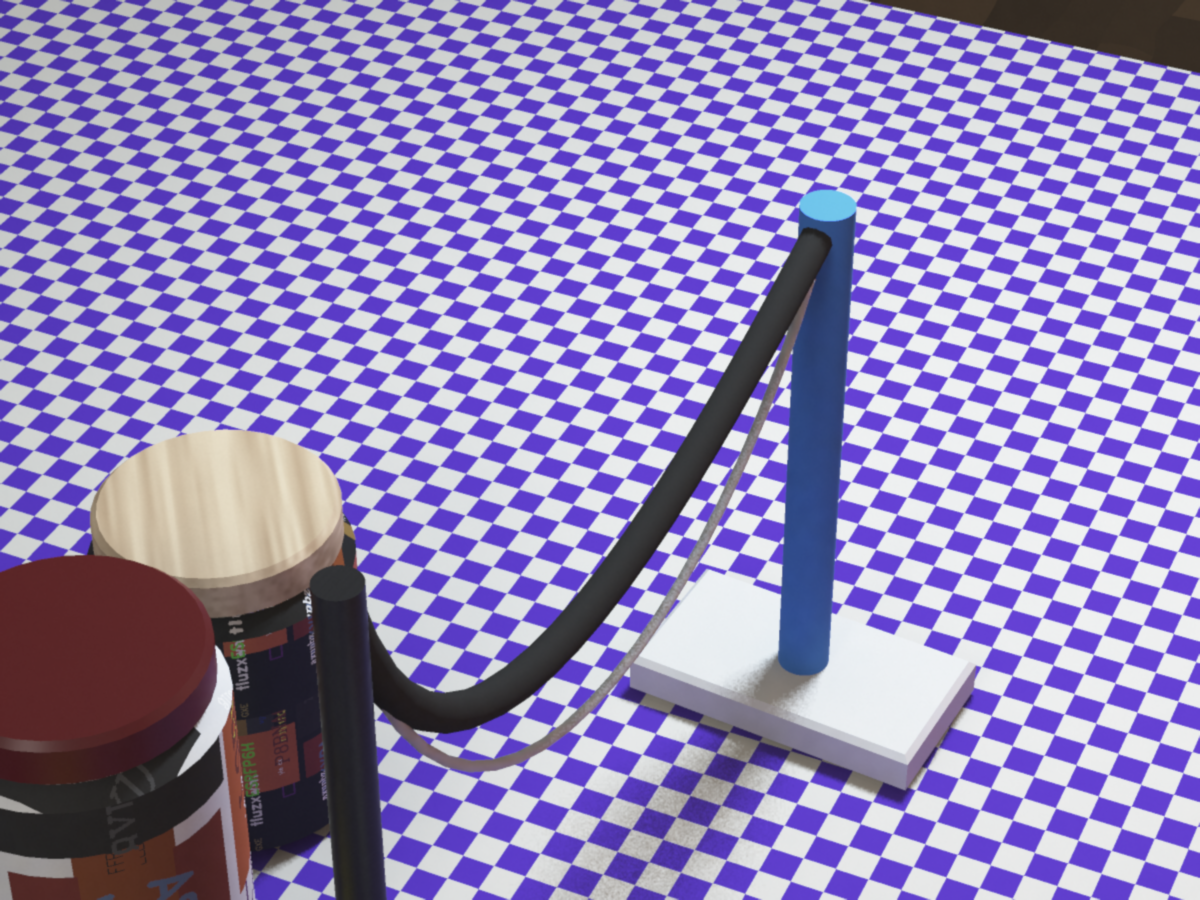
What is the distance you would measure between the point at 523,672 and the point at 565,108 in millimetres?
548

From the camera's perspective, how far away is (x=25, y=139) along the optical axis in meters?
1.231

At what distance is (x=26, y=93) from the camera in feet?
4.135

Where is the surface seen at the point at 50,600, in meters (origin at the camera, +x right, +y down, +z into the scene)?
(-0.144, 0.040, 0.766)

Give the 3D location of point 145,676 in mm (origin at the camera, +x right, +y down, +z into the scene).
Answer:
(-116, 58, 742)

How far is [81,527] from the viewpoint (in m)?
1.026

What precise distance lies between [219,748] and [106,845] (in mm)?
39

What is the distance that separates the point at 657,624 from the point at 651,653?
0.133 meters

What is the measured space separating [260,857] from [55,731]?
183mm

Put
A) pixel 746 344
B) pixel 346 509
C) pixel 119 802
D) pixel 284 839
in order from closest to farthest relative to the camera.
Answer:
pixel 119 802, pixel 746 344, pixel 284 839, pixel 346 509

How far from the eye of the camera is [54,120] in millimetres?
1243

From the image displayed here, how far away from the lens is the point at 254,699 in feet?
2.805

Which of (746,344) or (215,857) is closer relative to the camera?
(215,857)

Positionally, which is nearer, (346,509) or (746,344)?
(746,344)

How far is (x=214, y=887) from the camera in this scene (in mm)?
776

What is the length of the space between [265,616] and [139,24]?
1.752 ft

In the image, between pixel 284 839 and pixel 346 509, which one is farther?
pixel 346 509

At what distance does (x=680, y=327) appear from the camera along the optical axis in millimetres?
1121

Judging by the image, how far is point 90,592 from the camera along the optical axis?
2.522ft

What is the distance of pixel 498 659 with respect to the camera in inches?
38.20

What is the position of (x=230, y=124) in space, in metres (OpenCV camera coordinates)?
(-0.157, -0.138, 1.240)

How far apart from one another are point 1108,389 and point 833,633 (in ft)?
0.630

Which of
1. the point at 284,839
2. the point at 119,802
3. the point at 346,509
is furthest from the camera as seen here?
the point at 346,509
